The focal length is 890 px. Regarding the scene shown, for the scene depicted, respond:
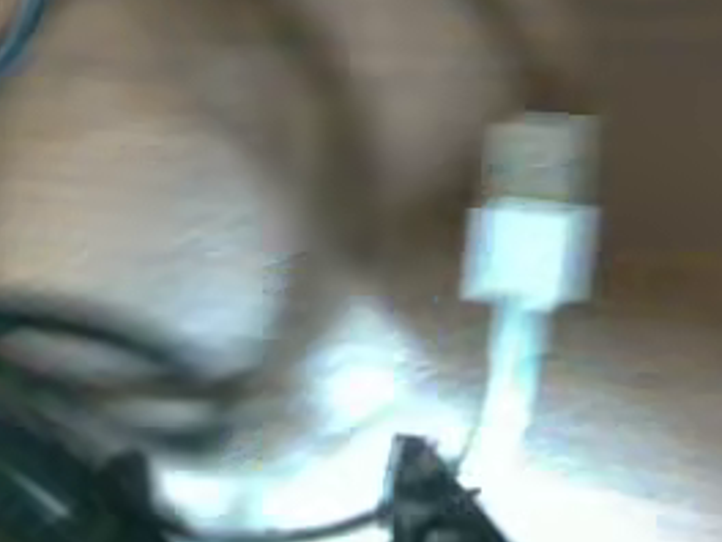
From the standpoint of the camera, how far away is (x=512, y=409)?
13.6 centimetres

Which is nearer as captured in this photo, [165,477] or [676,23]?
[676,23]

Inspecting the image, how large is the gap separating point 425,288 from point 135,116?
0.056 meters

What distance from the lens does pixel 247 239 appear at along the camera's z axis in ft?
0.470

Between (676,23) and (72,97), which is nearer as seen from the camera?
(676,23)

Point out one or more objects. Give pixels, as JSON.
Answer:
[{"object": "thin white cable", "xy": [512, 368]}]

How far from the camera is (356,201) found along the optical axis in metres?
0.138

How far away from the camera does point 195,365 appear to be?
14.8cm

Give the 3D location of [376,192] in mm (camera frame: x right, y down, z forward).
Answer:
(2, -12, 137)

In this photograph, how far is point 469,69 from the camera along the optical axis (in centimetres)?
13.2

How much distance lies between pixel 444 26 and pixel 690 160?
39mm

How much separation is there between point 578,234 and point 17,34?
0.100 m

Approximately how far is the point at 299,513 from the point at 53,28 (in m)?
0.092

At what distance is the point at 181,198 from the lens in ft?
0.476

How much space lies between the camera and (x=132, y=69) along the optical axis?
0.475 feet

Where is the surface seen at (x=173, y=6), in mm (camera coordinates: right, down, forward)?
(-31, -44, 142)

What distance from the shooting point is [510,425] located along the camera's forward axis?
137 mm

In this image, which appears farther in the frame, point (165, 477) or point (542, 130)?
point (165, 477)
